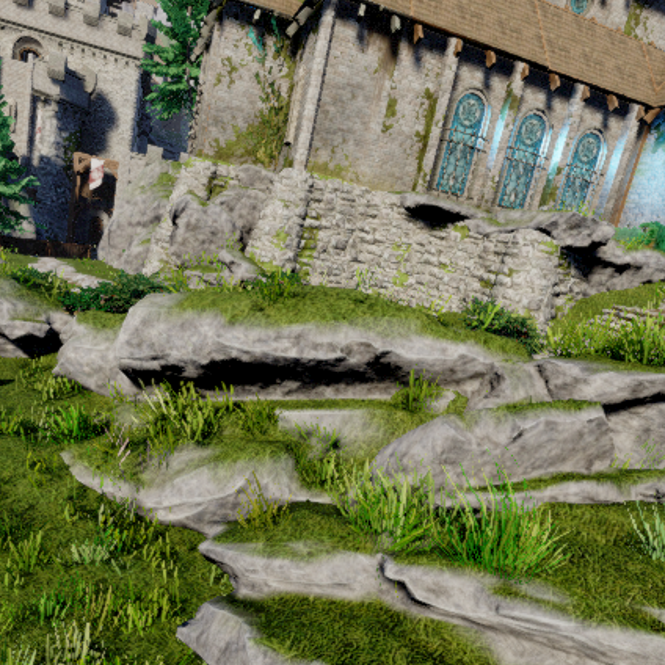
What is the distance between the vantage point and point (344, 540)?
4.97 m

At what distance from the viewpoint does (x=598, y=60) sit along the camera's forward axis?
22.5 m

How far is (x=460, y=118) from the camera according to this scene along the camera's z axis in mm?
20592

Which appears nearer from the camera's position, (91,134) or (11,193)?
(11,193)

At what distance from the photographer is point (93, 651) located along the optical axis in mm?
4975

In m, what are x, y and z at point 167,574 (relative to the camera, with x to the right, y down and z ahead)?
(-2.25, 3.29, 6.42)

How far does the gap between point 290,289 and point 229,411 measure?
2512 millimetres

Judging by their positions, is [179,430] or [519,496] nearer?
[519,496]

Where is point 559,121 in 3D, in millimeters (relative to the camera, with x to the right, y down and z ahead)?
(9091, -8520, 22125)

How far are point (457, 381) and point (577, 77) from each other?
18375mm

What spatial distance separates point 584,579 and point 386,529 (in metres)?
1.66

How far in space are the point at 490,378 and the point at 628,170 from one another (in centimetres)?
2044

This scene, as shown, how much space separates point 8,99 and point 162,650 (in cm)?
5191

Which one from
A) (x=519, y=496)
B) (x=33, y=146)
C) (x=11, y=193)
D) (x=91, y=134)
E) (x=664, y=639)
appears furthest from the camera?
(x=91, y=134)

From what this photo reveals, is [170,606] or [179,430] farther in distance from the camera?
[179,430]

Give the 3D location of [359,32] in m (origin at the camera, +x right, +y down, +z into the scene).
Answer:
(0.84, -10.46, 18.40)

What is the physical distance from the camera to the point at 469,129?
2084 cm

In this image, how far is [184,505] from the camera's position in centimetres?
710

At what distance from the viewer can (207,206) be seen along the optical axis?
18112 millimetres

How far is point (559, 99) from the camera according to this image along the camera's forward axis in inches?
862

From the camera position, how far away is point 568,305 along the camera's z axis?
17.9m

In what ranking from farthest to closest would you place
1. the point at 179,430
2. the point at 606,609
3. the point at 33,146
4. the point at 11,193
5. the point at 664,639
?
the point at 33,146, the point at 11,193, the point at 179,430, the point at 606,609, the point at 664,639

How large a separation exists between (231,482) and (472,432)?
134 inches
